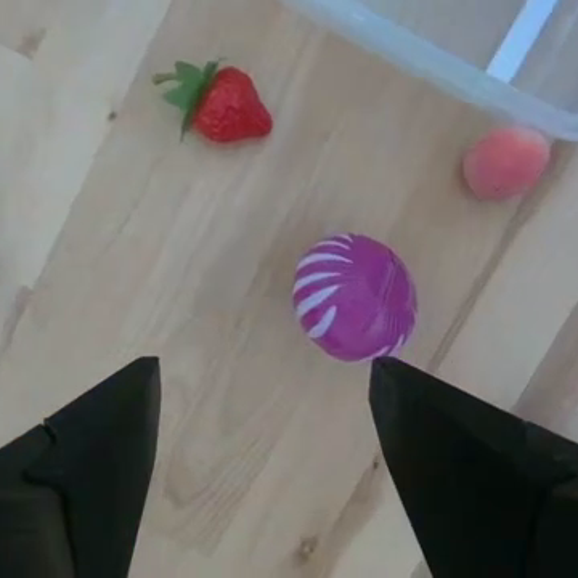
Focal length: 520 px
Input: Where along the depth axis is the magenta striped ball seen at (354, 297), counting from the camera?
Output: 0.203 m.
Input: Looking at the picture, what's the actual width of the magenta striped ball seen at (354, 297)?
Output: 0.049 m.
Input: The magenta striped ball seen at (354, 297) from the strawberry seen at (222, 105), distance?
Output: 0.096 m.
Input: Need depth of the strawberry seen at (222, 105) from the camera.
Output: 0.216 m.
